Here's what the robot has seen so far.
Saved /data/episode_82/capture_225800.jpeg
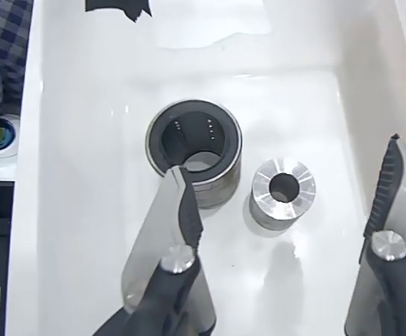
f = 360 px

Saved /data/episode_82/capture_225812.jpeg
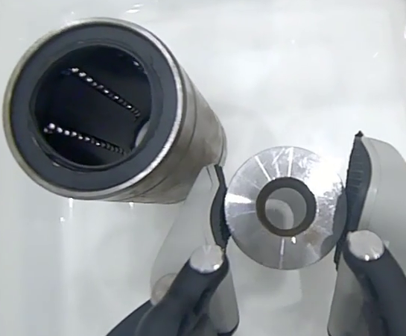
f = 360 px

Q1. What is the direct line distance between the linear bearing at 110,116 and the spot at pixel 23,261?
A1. 85 millimeters.

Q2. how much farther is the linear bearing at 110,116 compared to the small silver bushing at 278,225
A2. 24 millimeters.

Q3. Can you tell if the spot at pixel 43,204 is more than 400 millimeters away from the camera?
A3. No.

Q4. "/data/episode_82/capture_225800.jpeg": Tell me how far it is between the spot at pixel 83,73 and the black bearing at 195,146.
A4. 87 millimeters.

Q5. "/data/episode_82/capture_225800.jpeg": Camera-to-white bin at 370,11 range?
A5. 209 millimeters.

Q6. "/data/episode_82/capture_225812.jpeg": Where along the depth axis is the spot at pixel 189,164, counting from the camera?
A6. 117 millimeters.

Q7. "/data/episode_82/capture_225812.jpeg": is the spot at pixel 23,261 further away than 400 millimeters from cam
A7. No.

